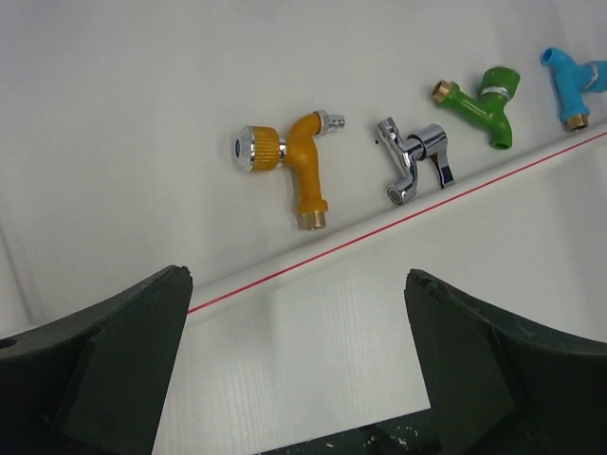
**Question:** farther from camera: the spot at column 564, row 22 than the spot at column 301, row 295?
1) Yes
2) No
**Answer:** 1) Yes

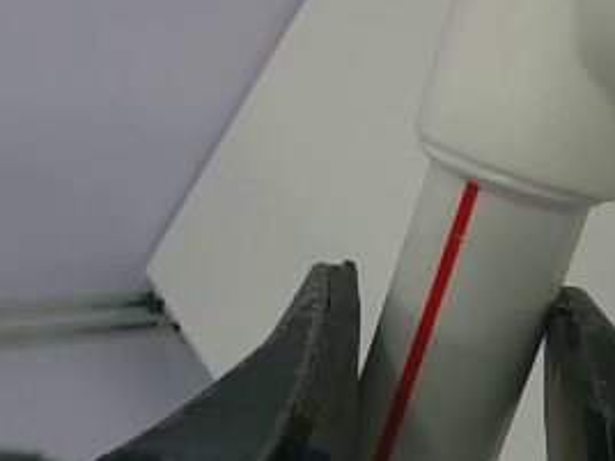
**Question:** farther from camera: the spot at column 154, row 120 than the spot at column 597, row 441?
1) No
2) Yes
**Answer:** 2) Yes

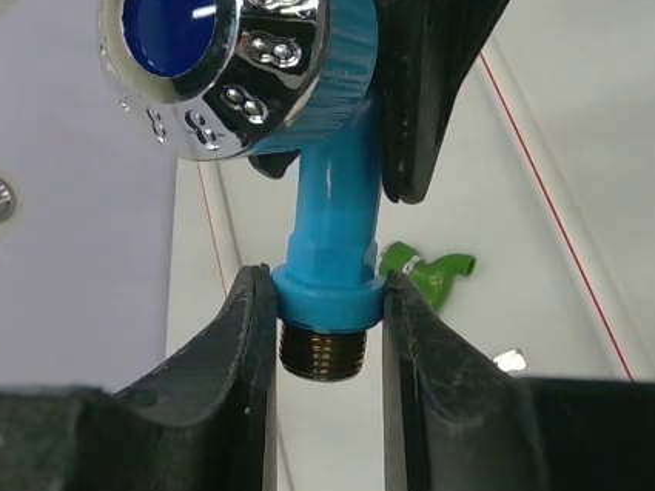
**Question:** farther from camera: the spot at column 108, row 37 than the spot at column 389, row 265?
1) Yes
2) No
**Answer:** 2) No

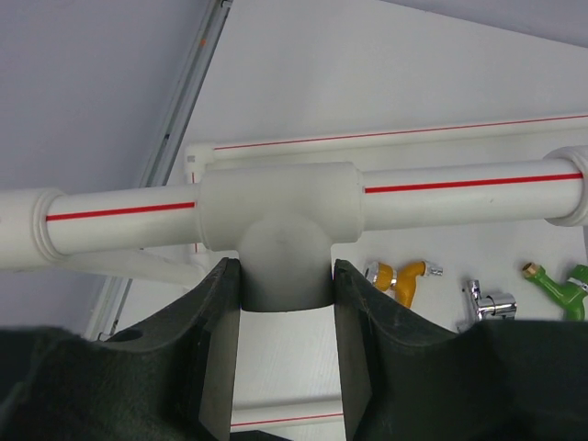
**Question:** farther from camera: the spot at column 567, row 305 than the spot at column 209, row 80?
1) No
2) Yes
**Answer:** 1) No

